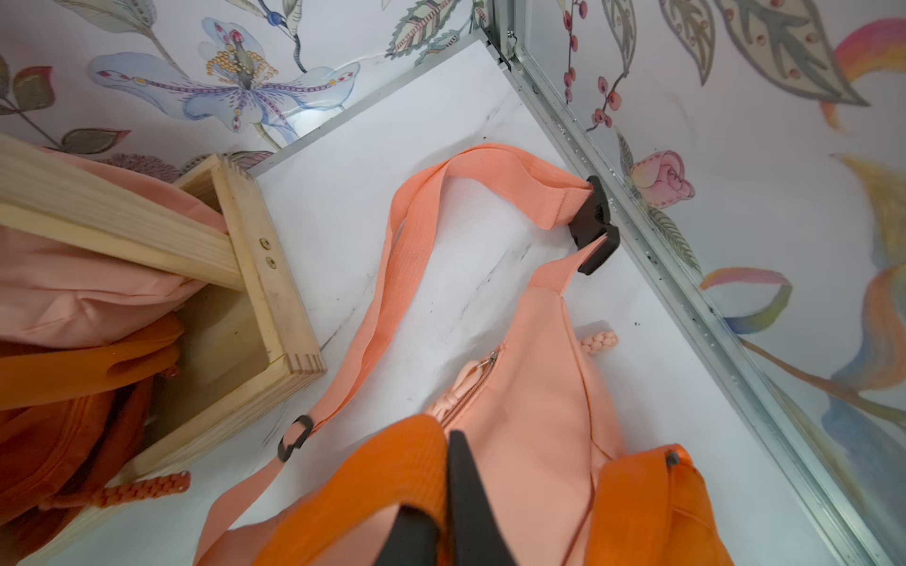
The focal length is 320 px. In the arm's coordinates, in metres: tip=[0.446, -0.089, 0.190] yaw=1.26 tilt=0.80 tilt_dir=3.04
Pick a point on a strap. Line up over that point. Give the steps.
Strap: pixel (549, 193)
Where the gripper would land: (444, 452)
Offset right in the picture: about 0.057 m
Offset up in the picture: about 0.153 m
Picture right, in the arm's axes = (cos(yaw), sin(yaw)) = (cos(1.26), sin(1.26)) = (0.306, 0.952)
Picture up, in the arm's axes = (-sin(yaw), cos(yaw)) = (-0.952, 0.306)
Move = offset right * picture right + offset up * picture up = 0.057 * (0.306, 0.952) + 0.153 * (-0.952, 0.306) = (-0.128, 0.101) m
Target = tip + move = (0.446, -0.089) + (-0.128, 0.101) = (0.318, 0.012) m
Length of the move = sqrt((-0.128)^2 + 0.101^2) = 0.163 m
Lined up to begin with (within 0.02 m)? 0.163 >= 0.02, so no
